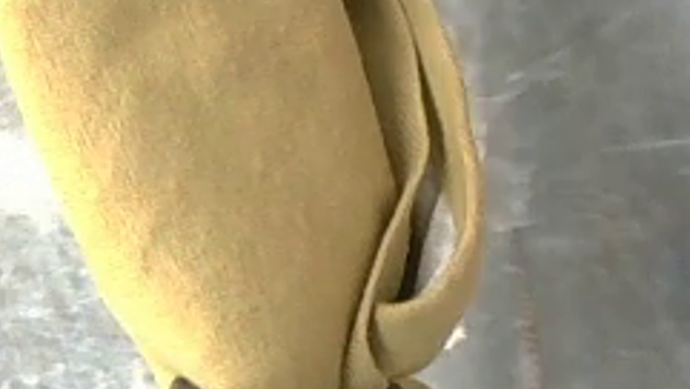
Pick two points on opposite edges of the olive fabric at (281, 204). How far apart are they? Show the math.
Physical span ~ 4.6 cm
Endpoints: (96, 273), (472, 134)
Span in pixels = sqrt((472 - 96)**2 + (273 - 134)**2) = 401 px
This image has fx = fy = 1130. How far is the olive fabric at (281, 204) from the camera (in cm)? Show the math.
Distance from the camera = focal length * physical span / span in pixels = 1130 * 4.6 / 401 = 13.0 cm
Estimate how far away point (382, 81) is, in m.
0.128
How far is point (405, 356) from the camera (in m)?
0.129
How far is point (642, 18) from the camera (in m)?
0.171
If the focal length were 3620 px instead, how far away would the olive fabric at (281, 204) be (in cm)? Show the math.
Distance from the camera = focal length * physical span / span in pixels = 3620 * 4.6 / 401 = 41.5 cm
